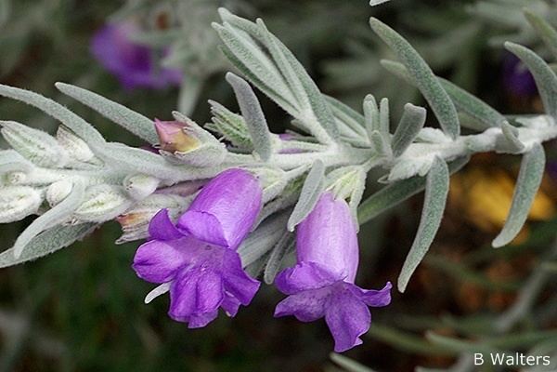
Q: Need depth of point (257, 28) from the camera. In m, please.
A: 0.218
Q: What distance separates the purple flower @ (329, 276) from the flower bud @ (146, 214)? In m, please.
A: 0.028
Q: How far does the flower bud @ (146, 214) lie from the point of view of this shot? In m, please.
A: 0.201
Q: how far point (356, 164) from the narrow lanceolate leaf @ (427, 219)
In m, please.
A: 0.015
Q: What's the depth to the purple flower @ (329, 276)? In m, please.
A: 0.195
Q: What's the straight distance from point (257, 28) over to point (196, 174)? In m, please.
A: 0.028
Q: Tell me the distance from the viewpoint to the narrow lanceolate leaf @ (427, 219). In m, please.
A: 0.215
